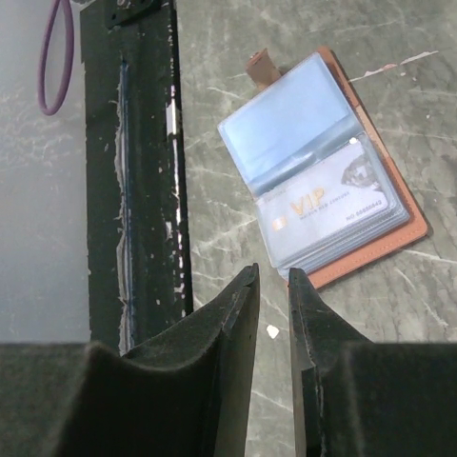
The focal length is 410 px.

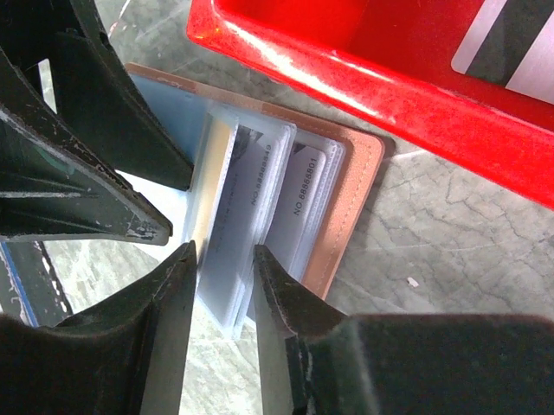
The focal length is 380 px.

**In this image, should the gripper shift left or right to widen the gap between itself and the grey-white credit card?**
Left

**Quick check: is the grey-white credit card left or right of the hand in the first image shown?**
Right

